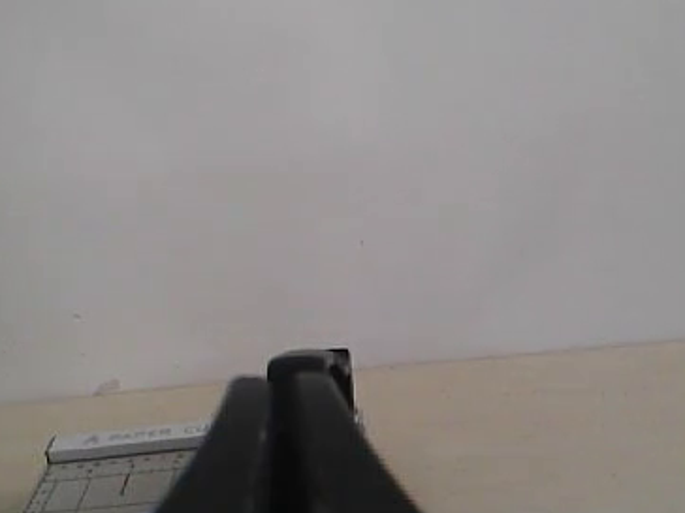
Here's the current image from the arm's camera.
How far into the scene is point [339, 436], counting from the camera (centimetres)? Answer in JSON.
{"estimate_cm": 9.9}
Point [286, 31] is how far from the camera (centimetres)? Answer in JSON.
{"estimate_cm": 60.8}
Give the 3D distance separating point [286, 31] and point [209, 156]. I need it in centimetres. Answer in JSON.
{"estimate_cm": 10.4}
How far is point [576, 109] from me, looking through this camera (centimetres)? Answer in JSON.
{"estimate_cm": 62.6}
